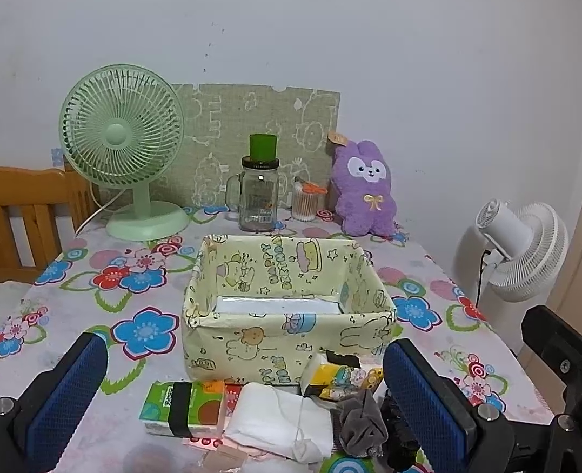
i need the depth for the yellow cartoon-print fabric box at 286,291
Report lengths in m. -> about 0.436 m
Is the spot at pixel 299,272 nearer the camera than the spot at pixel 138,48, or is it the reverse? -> the spot at pixel 299,272
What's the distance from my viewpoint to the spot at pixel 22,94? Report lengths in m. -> about 0.555 m
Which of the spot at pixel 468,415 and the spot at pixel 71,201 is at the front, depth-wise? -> the spot at pixel 468,415
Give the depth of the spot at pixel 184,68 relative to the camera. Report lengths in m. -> about 0.628 m
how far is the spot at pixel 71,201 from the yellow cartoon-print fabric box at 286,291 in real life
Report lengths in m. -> about 0.580 m
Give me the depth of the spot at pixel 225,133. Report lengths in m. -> about 0.709 m
